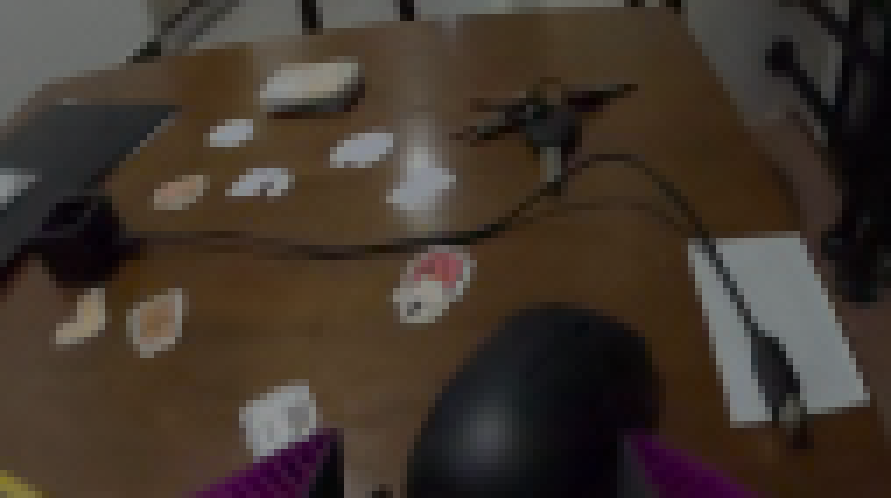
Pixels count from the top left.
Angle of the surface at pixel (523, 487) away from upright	51 degrees
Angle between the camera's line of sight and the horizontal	41 degrees
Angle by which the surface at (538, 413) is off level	19 degrees
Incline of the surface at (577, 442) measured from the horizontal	44 degrees
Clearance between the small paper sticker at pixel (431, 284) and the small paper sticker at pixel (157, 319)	107 mm
